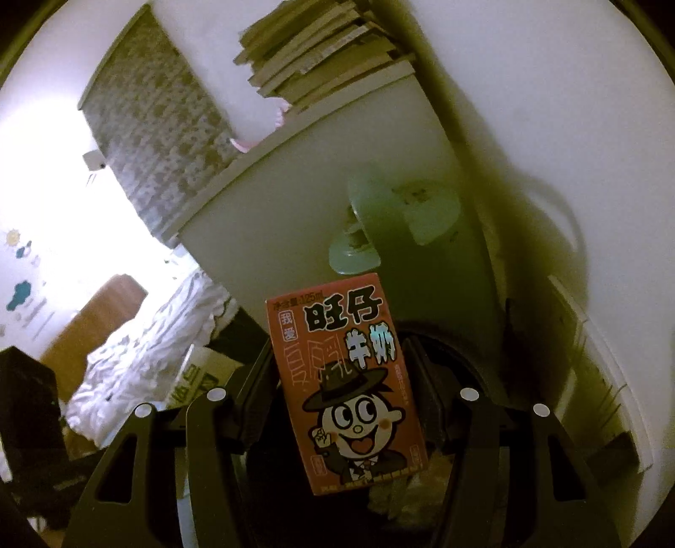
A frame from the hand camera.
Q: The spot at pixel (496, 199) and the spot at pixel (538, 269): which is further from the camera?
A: The spot at pixel (496, 199)
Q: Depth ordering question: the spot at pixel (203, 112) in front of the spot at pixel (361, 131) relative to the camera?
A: No
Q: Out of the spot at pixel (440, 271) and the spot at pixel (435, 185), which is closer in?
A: The spot at pixel (440, 271)
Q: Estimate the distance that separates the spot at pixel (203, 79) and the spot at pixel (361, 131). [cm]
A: 168.7 centimeters
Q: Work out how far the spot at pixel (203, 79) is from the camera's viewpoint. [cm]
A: 118.7 centimeters
